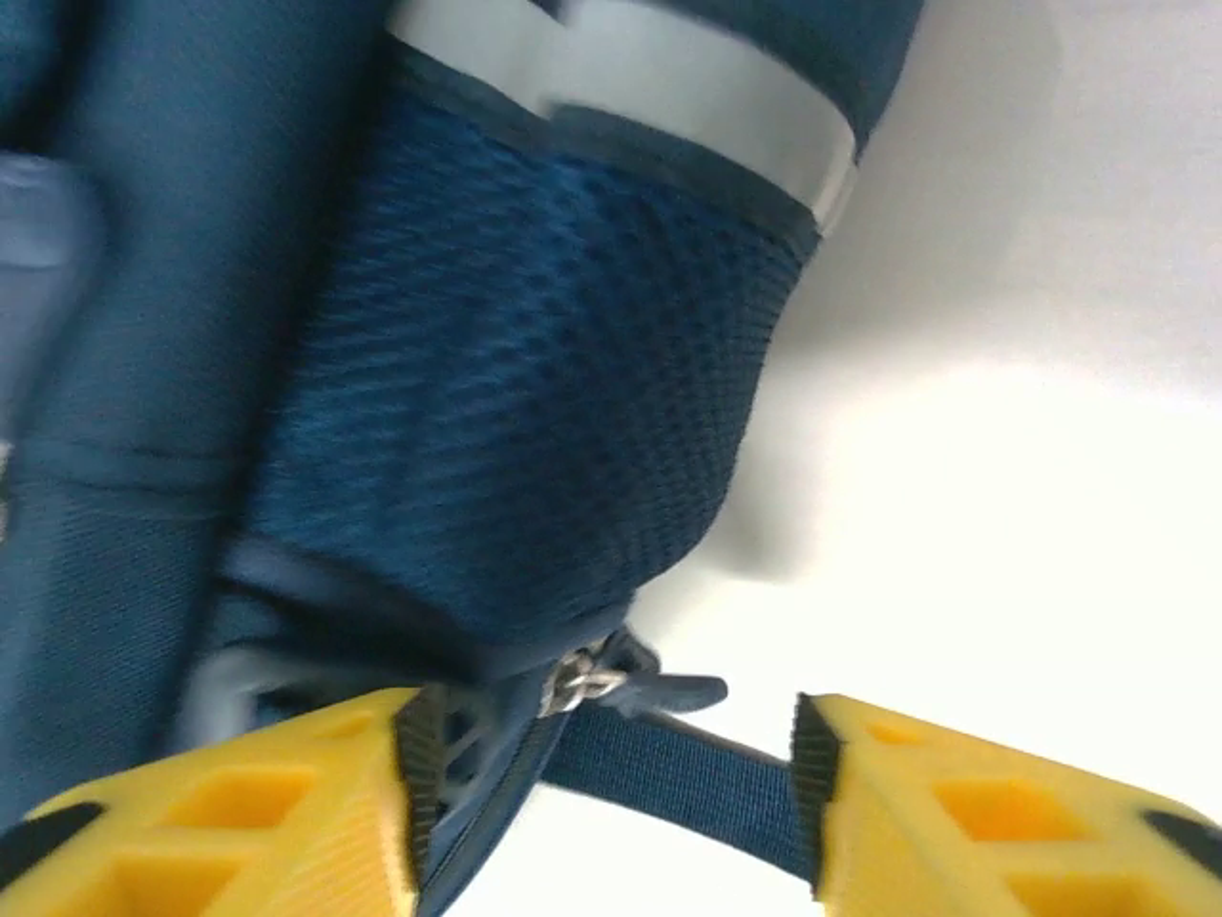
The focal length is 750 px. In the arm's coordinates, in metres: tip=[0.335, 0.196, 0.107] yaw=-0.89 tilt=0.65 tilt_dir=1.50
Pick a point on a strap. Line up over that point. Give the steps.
Strap: pixel (669, 767)
Going straight down, the gripper lands at: (811, 589)
Offset right in the image ≈ -0.037 m
Offset up in the image ≈ -0.051 m
Image right, in the arm's axes = (cos(yaw), sin(yaw)) = (cos(-0.89), sin(-0.89)) = (0.629, -0.777)
Image up, in the arm's axes = (-sin(yaw), cos(yaw)) = (0.777, 0.629)
Move = offset right × image right + offset up × image up = -0.037 × (0.629, -0.777) + (-0.051) × (0.777, 0.629) = (-0.063, -0.003) m
Goal = tip + move = (0.335, 0.196) + (-0.063, -0.003) = (0.272, 0.193) m
Distance to move = √((-0.063)² + (-0.003)²) = 0.063 m
Lined up already (within 0.02 m)? 0.063 ≥ 0.02, so no
